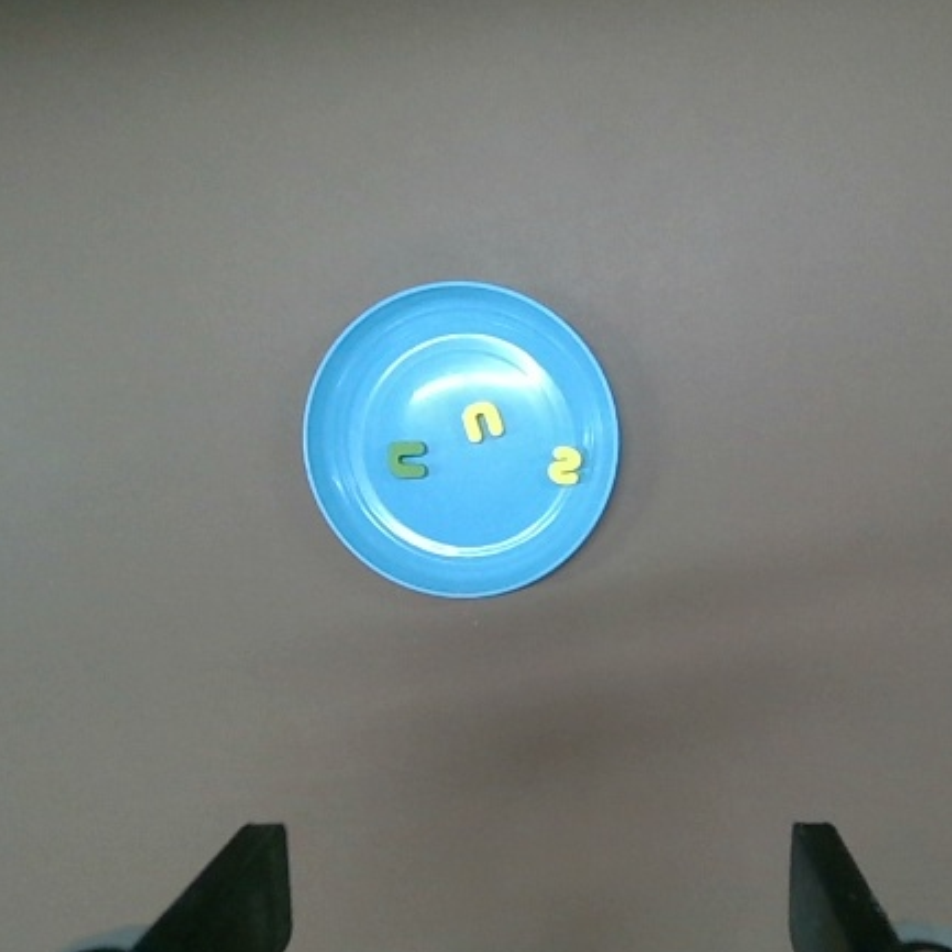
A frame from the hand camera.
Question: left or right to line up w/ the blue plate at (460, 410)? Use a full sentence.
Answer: To center on the blue plate at (460, 410), the arm must translate left.

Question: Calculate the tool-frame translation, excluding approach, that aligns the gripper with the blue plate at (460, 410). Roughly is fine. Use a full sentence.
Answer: The alignment correction needed for the blue plate at (460, 410) in the gripper's frame is 8 cm left and 10 cm up.

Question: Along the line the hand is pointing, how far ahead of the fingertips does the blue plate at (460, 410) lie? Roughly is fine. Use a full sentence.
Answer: Along where the gripper points, the separation between its tips and the blue plate at (460, 410) is 39 cm.

